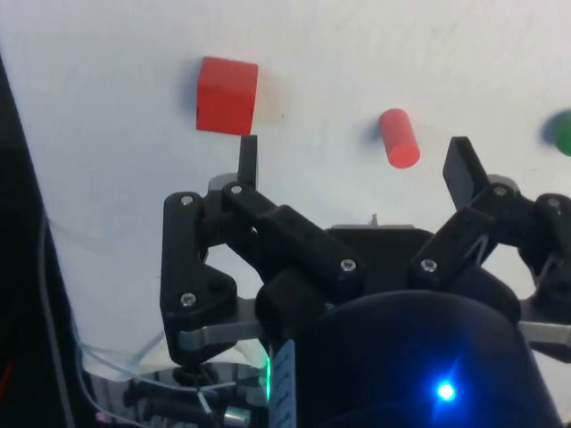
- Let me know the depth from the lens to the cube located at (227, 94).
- ~18.3 in.
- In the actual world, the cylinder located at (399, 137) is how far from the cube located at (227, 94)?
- ~6.3 in.
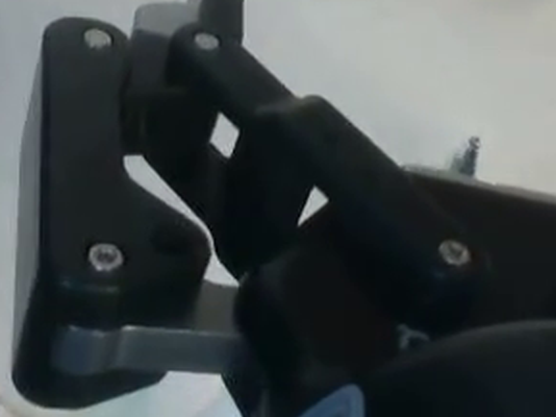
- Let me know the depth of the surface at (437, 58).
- ~19.7 in.
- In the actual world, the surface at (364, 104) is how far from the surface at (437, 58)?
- ~1.5 in.
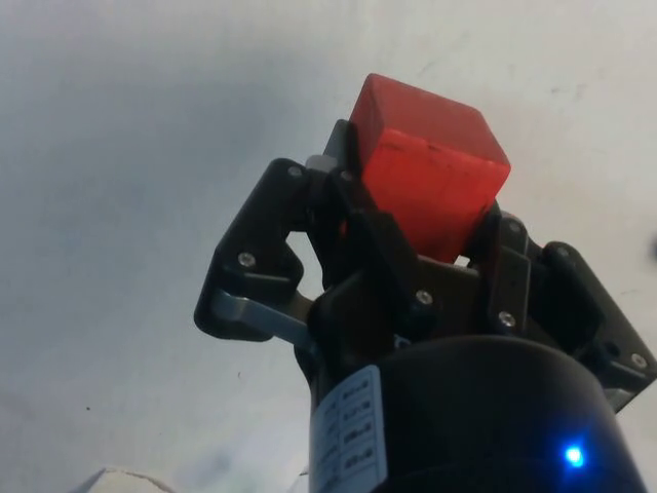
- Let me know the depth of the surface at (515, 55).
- ~14.6 in.
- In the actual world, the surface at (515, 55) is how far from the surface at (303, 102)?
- ~5.0 in.
